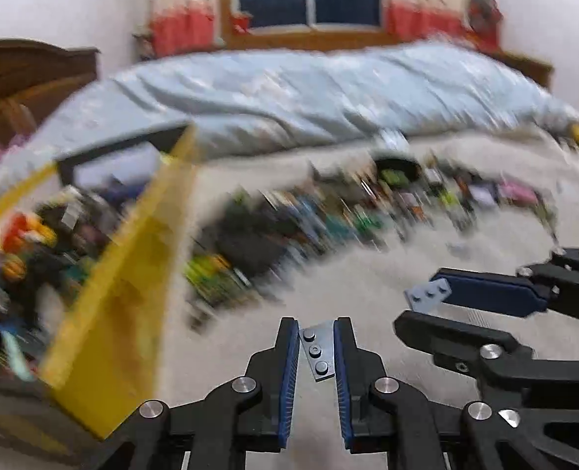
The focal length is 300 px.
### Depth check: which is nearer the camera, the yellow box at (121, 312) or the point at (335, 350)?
point at (335, 350)

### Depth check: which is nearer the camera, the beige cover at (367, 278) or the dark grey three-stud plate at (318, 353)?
dark grey three-stud plate

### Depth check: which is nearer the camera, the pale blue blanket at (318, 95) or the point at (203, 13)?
pale blue blanket at (318, 95)

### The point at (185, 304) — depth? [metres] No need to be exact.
0.23

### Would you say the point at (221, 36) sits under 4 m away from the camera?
yes

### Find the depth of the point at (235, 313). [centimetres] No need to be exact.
22

